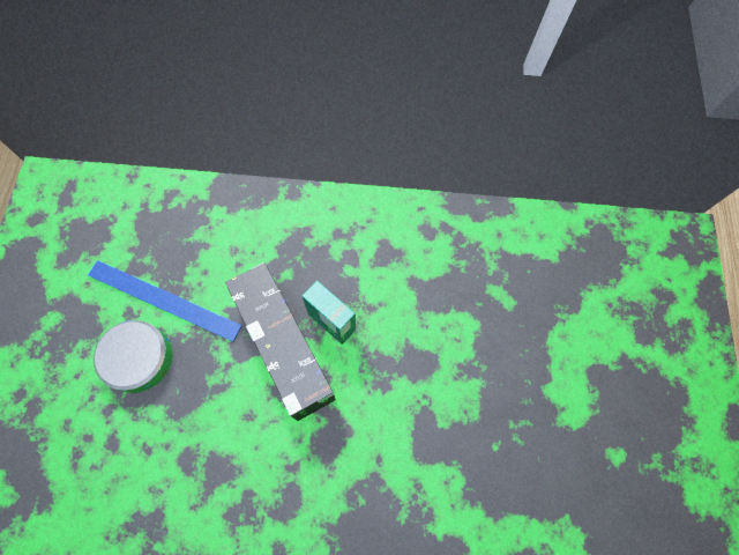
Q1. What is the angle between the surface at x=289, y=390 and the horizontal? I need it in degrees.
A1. 0

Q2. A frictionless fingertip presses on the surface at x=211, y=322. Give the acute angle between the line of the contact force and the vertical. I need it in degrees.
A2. 0

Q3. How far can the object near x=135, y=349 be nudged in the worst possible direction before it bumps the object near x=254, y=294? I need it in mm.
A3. 97

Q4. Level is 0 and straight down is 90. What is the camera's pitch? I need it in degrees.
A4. 70

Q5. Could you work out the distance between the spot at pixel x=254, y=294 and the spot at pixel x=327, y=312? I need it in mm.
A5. 90

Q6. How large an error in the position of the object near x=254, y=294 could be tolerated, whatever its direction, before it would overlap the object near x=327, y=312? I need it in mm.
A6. 19

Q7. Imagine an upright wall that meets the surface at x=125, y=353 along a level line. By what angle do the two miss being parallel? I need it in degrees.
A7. 90

